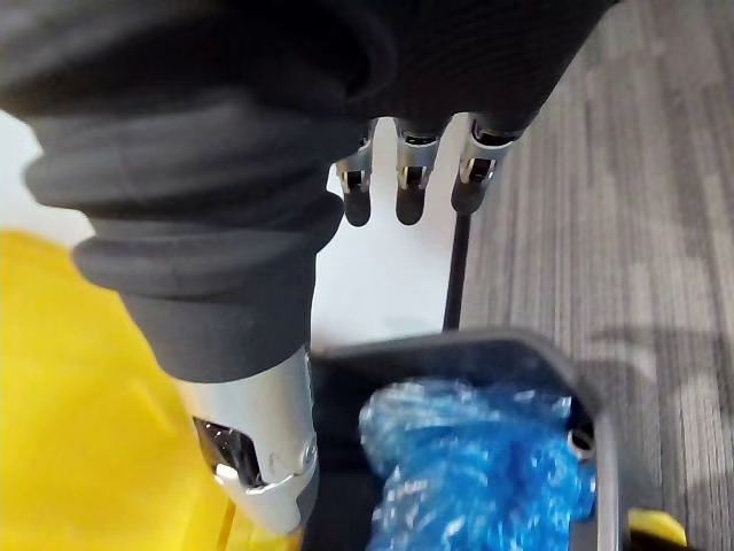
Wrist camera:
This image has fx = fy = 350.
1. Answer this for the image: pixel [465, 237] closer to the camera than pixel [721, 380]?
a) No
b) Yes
a
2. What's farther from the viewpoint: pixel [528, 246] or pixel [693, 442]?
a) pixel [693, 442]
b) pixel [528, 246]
b
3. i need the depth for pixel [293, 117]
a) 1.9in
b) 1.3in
a
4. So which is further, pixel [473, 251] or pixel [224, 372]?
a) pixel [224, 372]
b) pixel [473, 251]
b
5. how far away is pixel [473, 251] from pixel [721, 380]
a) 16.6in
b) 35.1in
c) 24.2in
a
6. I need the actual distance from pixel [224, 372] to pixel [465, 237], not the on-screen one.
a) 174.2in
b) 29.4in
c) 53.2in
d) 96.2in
b
